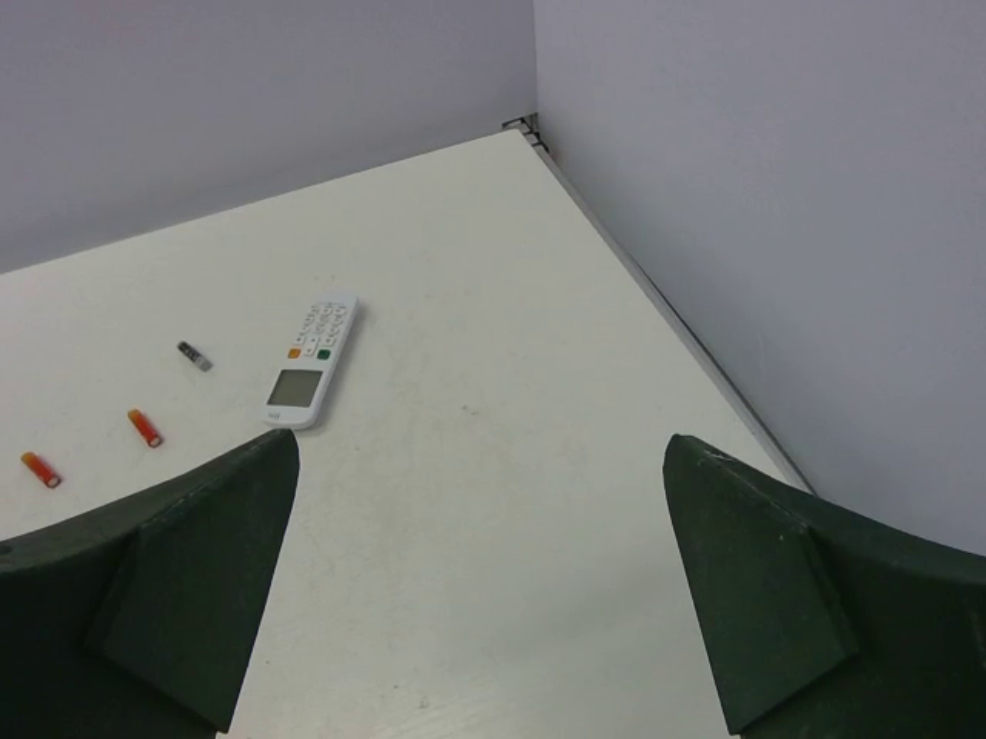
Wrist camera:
- Determine whether the remote is within 0.3m of the end-effector fingertips. (Y/N)
- N.
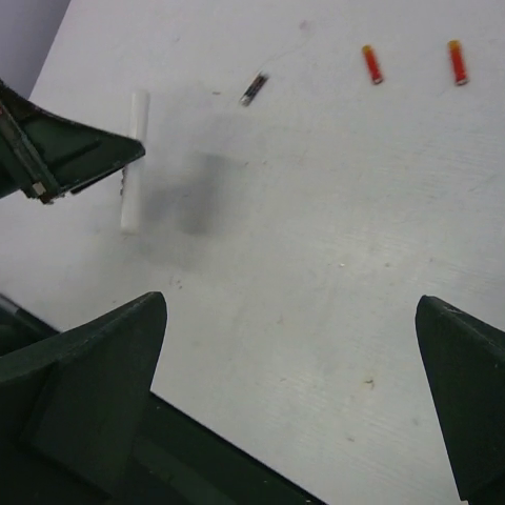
- Determine whether the red battery near x=455, y=46 is within 0.6m of the end-effector fingertips. (Y/N)
- Y.
